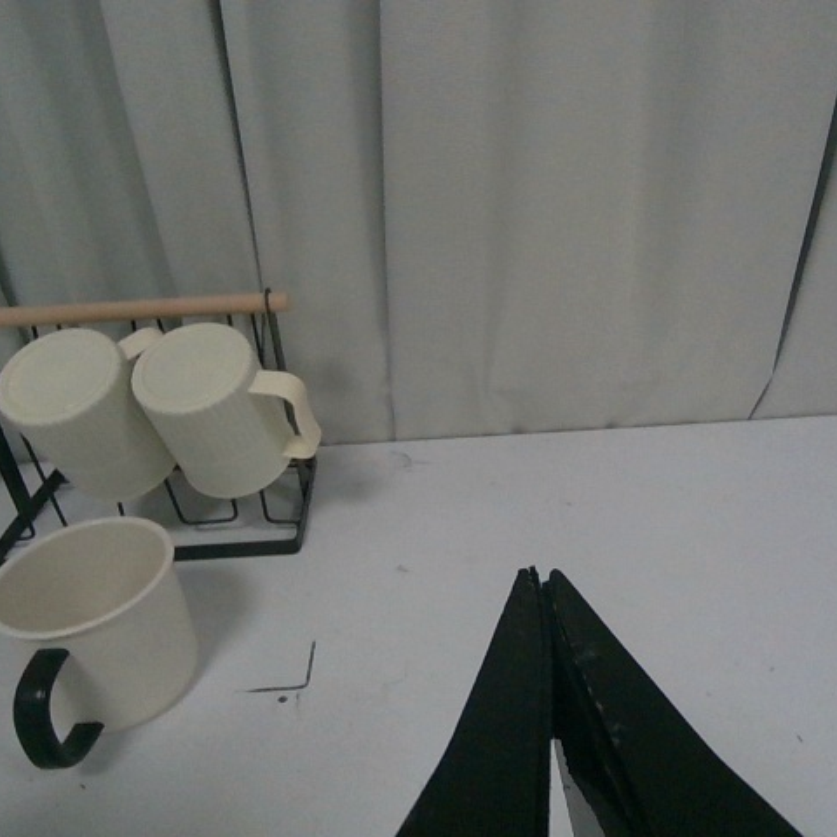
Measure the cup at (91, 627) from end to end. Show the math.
True size ≈ 11.7 cm
Opposite edges: (65, 529), (119, 729)
Apparent size = √((119 − 65)² + (729 − 529)²) = 207 px
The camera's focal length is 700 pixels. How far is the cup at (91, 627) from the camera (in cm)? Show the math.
Depth = focal length × true size ÷ apparent size = 700 × 11.7 ÷ 207 = 39.6 cm
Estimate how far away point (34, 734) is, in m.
0.32
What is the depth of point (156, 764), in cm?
36.7
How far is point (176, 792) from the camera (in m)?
0.35
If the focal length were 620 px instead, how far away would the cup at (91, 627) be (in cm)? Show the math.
Depth = focal length × true size ÷ apparent size = 620 × 11.7 ÷ 207 = 35.0 cm
